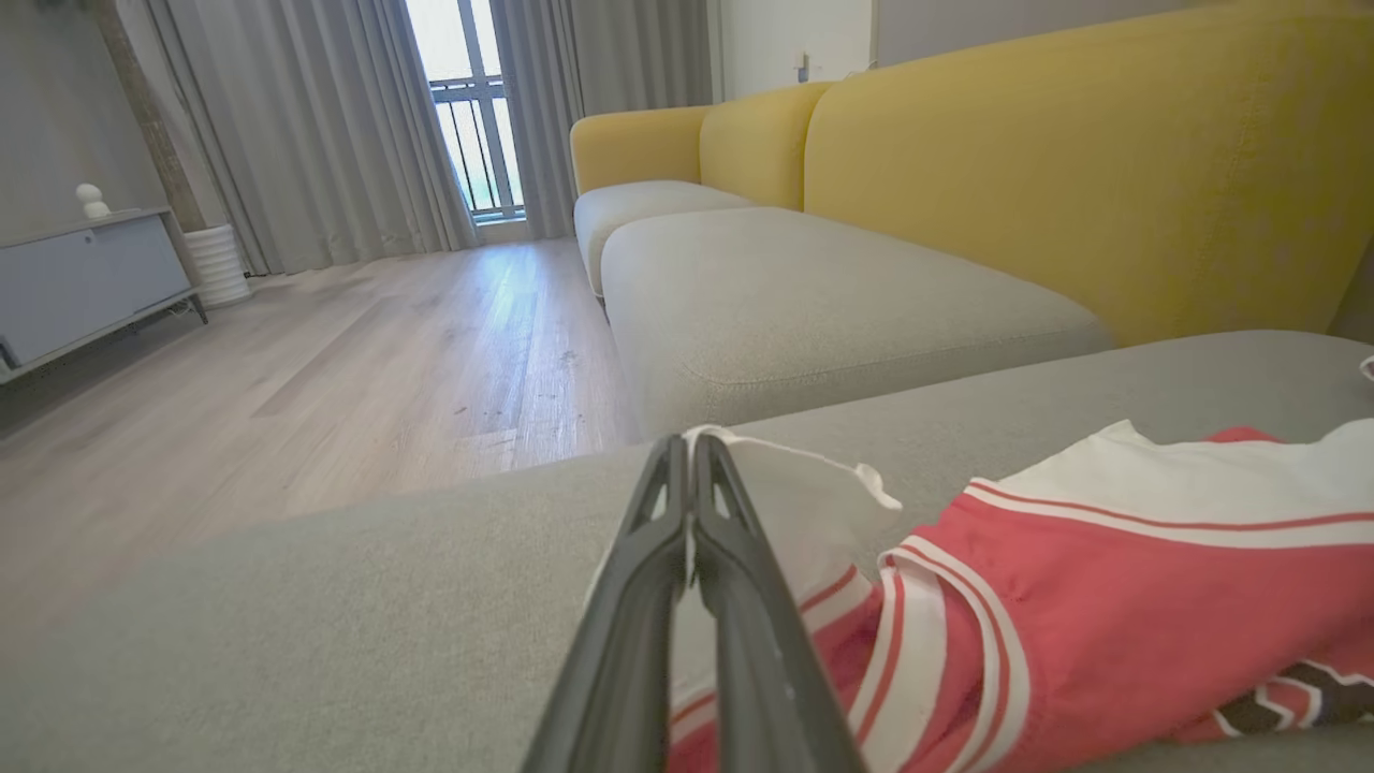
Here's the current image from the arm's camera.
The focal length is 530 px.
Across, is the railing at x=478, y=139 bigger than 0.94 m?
Nope

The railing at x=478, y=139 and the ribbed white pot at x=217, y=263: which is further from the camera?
The railing

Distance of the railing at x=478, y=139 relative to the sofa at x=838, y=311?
Roughly 3.40 m

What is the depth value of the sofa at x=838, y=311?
Roughly 0.63 m

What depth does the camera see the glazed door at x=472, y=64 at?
Roughly 3.06 m

